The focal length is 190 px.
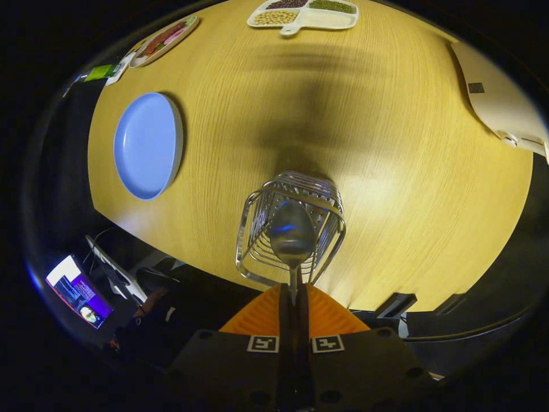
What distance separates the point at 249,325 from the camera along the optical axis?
0.260 ft

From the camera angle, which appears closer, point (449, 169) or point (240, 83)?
point (449, 169)

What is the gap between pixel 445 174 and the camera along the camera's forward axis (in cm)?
14.9

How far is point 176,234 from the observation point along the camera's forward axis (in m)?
0.33

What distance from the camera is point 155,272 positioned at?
70.8 centimetres

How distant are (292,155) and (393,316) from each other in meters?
0.36

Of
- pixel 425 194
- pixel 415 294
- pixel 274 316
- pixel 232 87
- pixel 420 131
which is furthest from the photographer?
pixel 415 294

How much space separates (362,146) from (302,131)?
6.9 centimetres

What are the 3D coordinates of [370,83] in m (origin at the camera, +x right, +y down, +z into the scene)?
(0.098, -0.157, 0.142)

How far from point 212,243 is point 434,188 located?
339 millimetres

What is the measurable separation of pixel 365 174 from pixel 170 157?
0.896ft

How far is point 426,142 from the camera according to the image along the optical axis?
146 mm

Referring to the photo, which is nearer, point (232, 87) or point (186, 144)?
point (232, 87)

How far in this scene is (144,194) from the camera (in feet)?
0.96

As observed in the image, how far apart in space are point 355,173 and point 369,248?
11.6cm

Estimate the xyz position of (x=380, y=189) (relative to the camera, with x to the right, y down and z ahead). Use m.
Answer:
(0.117, -0.022, 0.186)

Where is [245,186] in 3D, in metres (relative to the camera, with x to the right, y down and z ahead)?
(-0.038, -0.028, 0.238)

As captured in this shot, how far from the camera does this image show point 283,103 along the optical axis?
0.603 ft

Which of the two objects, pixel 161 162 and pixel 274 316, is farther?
pixel 161 162

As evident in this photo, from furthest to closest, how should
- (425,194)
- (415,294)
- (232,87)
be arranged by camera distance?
(415,294) → (232,87) → (425,194)

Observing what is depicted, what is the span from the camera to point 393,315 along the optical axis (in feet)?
0.77

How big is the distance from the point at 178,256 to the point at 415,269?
44.9cm

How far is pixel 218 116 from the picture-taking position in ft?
0.70
